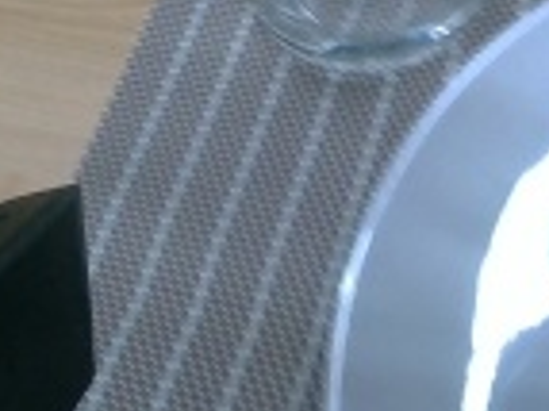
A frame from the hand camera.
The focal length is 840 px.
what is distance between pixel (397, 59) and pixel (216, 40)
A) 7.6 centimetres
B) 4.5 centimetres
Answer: B)
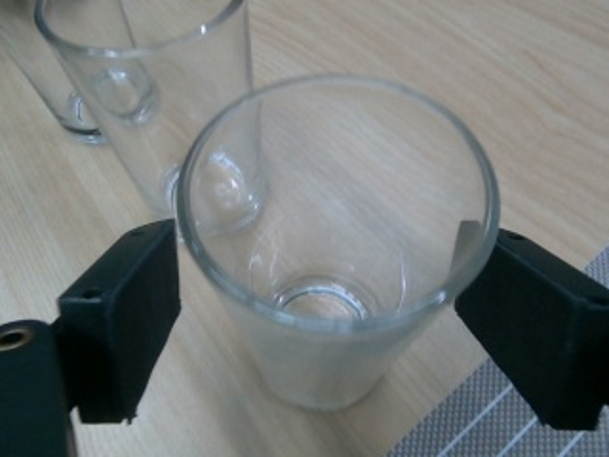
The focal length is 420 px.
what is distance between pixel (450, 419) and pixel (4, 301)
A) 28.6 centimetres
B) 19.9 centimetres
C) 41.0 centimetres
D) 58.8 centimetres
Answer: B)
